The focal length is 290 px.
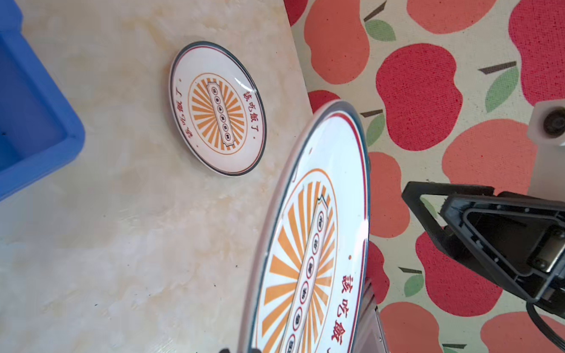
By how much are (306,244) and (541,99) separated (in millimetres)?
558

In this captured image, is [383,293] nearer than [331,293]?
No

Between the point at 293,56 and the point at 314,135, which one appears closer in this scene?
the point at 314,135

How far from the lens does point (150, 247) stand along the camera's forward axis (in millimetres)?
295

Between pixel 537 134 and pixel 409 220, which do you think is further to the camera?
pixel 409 220

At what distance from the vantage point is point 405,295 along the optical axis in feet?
2.319

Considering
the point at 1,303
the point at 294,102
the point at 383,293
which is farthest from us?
the point at 383,293

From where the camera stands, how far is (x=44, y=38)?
0.249 m

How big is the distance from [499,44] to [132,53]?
0.569 metres

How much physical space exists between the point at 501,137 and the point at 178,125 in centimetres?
54.6

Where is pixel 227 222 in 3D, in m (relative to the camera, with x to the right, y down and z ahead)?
(-0.080, 0.061, 0.393)

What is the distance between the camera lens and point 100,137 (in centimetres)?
27.3

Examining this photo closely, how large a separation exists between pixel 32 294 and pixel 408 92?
0.658 meters

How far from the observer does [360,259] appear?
8.89 inches

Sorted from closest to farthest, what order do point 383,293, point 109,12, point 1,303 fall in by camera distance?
point 1,303 → point 109,12 → point 383,293

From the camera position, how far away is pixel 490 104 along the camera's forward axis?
0.562 metres

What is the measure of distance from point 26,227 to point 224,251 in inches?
8.83

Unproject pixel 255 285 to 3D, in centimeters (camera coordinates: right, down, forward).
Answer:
(-0.9, 3.1, 8.3)

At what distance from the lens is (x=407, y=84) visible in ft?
2.033

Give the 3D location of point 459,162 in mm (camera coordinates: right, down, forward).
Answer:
(324, -22, 601)

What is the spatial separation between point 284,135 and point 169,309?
352 millimetres

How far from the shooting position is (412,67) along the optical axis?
609 mm

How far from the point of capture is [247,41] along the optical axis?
51.1 centimetres
